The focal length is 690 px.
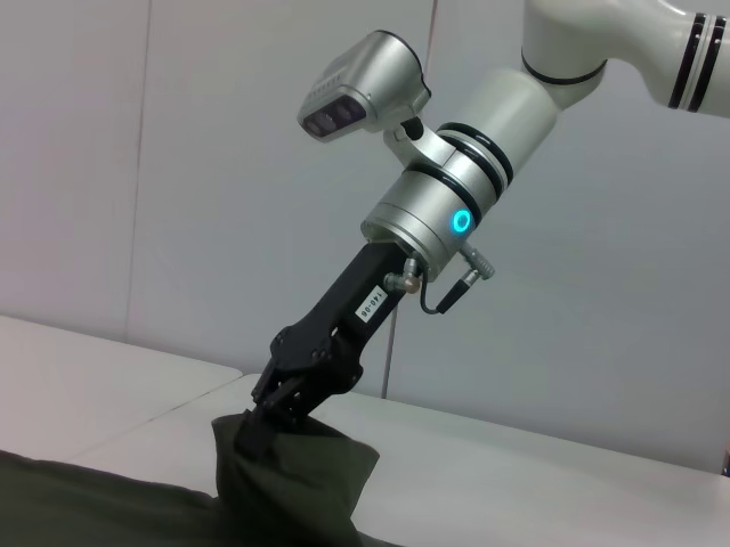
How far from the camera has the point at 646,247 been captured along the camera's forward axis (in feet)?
2.444

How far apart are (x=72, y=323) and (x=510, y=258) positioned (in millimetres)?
610

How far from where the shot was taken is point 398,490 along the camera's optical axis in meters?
0.598

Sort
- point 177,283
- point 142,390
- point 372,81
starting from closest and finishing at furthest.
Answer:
1. point 372,81
2. point 142,390
3. point 177,283

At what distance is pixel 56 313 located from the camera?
987mm

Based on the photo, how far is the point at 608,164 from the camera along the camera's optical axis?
74.6cm

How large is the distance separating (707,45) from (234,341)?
0.658 meters

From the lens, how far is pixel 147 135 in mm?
911

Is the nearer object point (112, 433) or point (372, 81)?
point (372, 81)

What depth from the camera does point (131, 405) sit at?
0.728 meters

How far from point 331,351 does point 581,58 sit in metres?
0.242

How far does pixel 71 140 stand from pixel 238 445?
2.148 feet

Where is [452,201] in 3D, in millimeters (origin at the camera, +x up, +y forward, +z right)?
(50, 449, 61)

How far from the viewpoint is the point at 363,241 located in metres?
0.838

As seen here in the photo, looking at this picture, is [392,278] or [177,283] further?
[177,283]

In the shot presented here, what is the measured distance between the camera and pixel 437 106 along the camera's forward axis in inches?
31.22

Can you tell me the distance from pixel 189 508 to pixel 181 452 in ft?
0.405

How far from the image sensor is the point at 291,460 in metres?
0.452

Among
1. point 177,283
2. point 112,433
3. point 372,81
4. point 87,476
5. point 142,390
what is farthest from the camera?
point 177,283

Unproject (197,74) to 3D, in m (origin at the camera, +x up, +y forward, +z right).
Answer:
(0.256, 0.881, -0.201)

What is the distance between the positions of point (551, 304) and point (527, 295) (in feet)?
0.091

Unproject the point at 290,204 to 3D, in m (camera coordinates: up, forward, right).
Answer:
(0.091, 0.864, -0.083)
